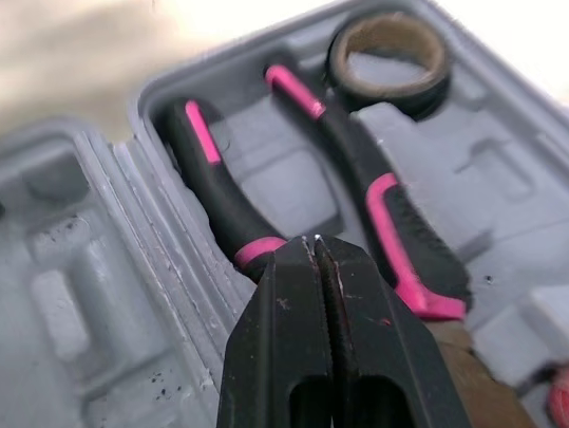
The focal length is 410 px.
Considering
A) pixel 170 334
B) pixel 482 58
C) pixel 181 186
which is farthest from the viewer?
pixel 482 58

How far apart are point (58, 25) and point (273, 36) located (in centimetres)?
9.6

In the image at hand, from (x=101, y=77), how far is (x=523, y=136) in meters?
0.153

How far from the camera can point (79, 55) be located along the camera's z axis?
16.4cm

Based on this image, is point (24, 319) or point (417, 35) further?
point (417, 35)

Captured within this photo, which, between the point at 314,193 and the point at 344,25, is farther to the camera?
the point at 344,25

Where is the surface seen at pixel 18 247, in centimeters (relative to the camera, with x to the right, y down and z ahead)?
(-7.8, 1.0, 11.8)

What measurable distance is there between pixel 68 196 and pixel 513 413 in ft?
0.429

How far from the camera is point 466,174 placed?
13.2 centimetres

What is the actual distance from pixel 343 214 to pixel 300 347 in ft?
0.239

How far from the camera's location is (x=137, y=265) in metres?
0.107

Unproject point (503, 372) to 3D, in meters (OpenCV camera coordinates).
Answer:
(0.056, 0.041, 0.106)

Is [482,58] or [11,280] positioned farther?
[482,58]

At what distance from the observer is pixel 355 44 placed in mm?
154

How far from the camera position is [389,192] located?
118 millimetres

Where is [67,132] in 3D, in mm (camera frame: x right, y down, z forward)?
(-65, -24, 122)

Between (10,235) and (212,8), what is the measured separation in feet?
0.397

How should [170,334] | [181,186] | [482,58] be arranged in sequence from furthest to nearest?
[482,58] > [181,186] > [170,334]

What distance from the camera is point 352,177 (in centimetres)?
12.5

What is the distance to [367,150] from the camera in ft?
0.414

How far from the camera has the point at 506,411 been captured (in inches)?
3.62

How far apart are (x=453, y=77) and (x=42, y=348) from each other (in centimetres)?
15.5

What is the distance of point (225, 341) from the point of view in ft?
0.321
